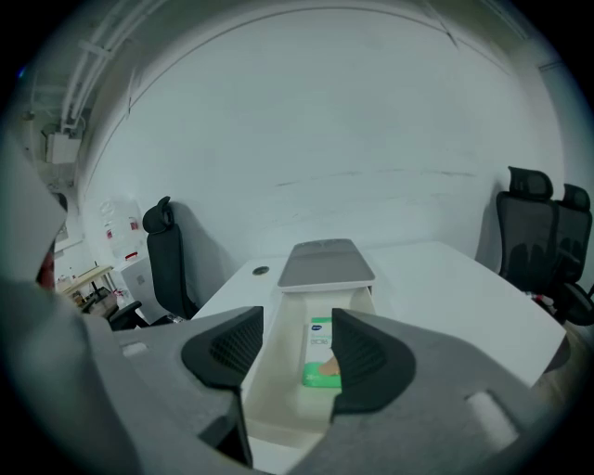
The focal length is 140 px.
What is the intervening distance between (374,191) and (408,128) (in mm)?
327

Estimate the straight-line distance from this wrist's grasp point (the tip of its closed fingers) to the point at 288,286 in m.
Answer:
0.17

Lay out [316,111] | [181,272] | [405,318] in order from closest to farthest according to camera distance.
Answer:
[405,318], [316,111], [181,272]

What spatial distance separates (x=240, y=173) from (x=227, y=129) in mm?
220

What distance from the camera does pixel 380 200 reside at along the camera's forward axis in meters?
0.51

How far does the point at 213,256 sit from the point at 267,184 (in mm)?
491

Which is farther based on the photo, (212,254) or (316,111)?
(212,254)

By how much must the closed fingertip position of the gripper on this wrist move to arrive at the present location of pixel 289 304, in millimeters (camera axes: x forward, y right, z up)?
(170, -12, -90)

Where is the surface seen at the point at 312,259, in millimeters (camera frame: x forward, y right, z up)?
(371, 38, -60)

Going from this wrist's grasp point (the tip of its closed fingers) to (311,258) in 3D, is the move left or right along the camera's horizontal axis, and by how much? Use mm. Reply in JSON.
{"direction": "right", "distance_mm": 43}

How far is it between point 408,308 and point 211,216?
0.83 meters

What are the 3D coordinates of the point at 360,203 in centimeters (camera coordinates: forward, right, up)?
(52.6, 25.0, 13.3)

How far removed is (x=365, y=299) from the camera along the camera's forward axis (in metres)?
0.24

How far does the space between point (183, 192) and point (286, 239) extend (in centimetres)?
61.5

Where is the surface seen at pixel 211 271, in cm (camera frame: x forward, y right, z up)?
(73.3, -50.9, -20.2)

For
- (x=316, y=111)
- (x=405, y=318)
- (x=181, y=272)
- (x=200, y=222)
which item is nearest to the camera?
(x=405, y=318)

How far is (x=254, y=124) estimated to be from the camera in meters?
0.48

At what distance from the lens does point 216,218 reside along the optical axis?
24.70 inches

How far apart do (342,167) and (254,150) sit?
36.4 centimetres

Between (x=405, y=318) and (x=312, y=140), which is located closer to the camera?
(x=405, y=318)

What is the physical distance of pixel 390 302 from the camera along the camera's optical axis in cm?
28.2

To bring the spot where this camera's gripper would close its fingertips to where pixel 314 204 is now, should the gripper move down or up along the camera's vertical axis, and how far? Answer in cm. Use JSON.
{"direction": "up", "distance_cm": 18.3}

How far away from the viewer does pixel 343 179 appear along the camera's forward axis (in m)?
0.51

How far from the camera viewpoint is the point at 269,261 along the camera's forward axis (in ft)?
2.00

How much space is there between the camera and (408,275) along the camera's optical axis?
0.35 metres

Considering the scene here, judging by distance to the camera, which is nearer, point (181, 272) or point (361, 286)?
point (361, 286)

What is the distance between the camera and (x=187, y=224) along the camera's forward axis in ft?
2.17
